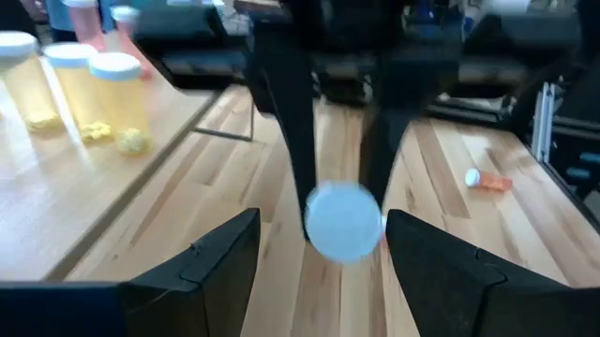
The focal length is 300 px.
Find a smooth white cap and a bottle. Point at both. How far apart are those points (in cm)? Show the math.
Smooth white cap: pixel (69, 54), depth ≈ 18.2 cm
Bottle: pixel (115, 68), depth ≈ 17.3 cm
Offset across the image ≈ 3.5 cm
Depth offset = 18.2 − 17.3 = 0.9 cm
Straight-line distance = √(offset across the image² + depth offset²) = √(3.5² + 0.9²) = 3.6 cm
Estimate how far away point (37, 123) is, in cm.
21.5
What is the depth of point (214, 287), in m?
0.061
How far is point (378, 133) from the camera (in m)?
0.137
